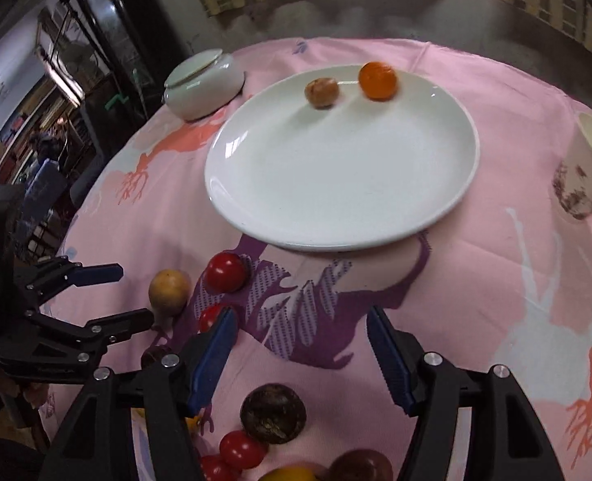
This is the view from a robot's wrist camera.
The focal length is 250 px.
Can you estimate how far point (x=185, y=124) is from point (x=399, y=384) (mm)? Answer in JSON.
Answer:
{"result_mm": 445}
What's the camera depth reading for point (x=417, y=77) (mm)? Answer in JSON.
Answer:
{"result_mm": 210}
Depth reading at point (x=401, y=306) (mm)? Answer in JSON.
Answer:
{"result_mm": 150}
